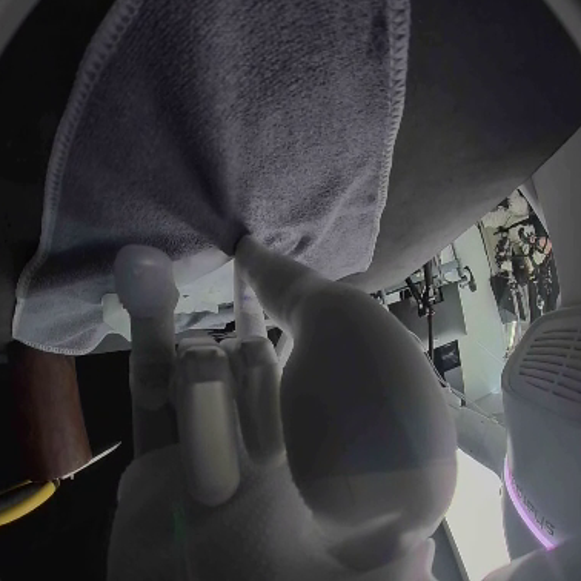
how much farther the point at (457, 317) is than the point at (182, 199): 1100 millimeters.
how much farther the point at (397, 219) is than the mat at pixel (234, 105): 123 millimeters.
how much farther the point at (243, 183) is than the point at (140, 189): 21 millimeters.
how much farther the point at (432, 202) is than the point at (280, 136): 88 millimeters.
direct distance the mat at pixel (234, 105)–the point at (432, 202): 178 millimeters.
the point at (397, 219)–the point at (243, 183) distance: 151 millimeters.
